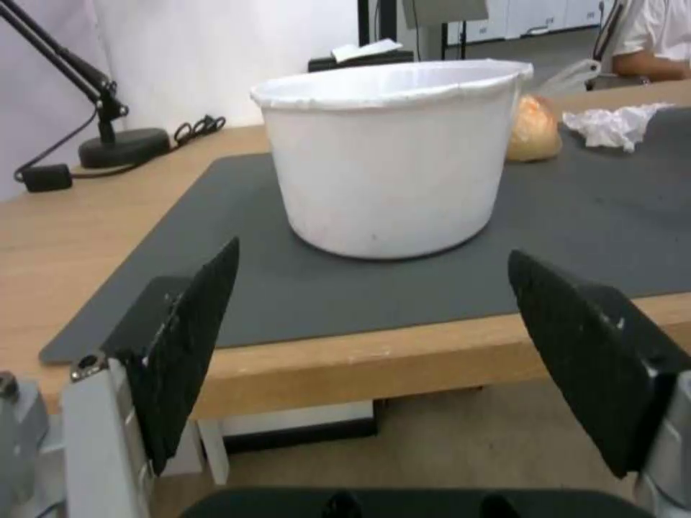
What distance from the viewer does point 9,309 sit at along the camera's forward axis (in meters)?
0.268

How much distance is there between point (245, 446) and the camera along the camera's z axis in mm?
1115

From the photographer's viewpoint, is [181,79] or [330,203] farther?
[181,79]

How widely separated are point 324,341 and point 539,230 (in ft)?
0.672

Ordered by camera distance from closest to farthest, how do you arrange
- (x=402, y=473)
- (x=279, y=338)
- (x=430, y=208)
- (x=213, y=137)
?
(x=279, y=338)
(x=430, y=208)
(x=213, y=137)
(x=402, y=473)

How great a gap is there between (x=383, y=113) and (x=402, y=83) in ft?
0.689

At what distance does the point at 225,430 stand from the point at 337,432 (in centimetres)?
35.5

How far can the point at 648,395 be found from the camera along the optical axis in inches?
2.87

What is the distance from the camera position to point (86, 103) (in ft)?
2.408

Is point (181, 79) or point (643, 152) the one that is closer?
point (643, 152)

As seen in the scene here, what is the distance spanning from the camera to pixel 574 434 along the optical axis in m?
1.068

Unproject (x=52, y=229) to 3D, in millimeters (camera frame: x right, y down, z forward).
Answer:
(-335, -25, 392)

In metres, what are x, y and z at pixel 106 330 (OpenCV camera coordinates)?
(-0.164, 0.037, 0.236)

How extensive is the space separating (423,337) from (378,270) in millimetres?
66

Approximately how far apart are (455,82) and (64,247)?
0.432 metres

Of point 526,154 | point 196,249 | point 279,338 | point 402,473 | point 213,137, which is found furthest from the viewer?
point 402,473

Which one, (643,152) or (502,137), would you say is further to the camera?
(643,152)

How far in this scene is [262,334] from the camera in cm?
22.7

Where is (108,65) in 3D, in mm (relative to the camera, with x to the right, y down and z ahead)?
(-505, -310, 734)

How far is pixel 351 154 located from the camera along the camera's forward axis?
9.63 inches

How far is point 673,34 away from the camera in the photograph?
66.56 inches

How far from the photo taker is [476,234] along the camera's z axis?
30.2cm

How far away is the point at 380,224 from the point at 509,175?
22.3 centimetres
